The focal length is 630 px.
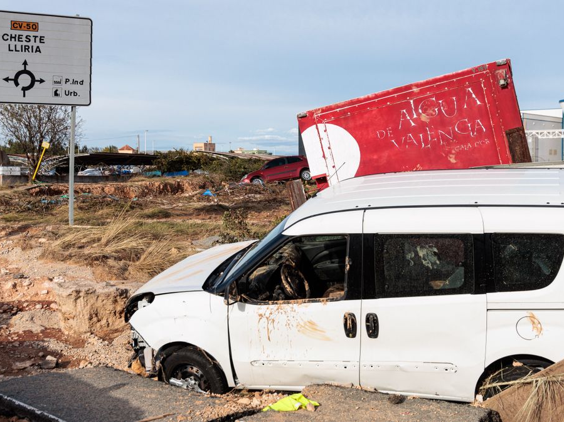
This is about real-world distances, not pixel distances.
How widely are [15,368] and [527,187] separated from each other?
473 cm

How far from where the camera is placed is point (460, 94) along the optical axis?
8.55 m

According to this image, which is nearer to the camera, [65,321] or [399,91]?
[65,321]

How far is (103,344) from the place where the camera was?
6589 millimetres

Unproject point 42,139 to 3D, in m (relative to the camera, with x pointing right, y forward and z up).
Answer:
(-11.39, 29.90, 3.42)

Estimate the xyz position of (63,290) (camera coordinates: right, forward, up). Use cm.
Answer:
(-244, 702, -89)

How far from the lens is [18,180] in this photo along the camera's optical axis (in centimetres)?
2555

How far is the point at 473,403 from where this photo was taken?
4.30 metres

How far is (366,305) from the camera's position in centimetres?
437

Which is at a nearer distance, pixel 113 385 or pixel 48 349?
pixel 113 385

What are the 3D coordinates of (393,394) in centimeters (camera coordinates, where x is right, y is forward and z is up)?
(78, 443, -130)

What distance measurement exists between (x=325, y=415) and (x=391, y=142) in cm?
554

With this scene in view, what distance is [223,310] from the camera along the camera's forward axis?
4670 mm

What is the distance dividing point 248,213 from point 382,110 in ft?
32.5

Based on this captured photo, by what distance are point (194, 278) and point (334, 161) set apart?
4643 mm

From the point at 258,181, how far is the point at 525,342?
2369 centimetres

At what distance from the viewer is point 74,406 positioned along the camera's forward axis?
14.5ft

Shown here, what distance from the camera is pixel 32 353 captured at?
6.33 meters

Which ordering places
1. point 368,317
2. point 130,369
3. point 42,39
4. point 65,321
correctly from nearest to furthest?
point 368,317 < point 130,369 < point 65,321 < point 42,39

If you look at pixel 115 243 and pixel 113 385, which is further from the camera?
pixel 115 243

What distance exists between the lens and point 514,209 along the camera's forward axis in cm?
417

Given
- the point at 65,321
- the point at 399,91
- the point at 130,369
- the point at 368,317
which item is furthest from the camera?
the point at 399,91

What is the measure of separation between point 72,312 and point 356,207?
3916 millimetres
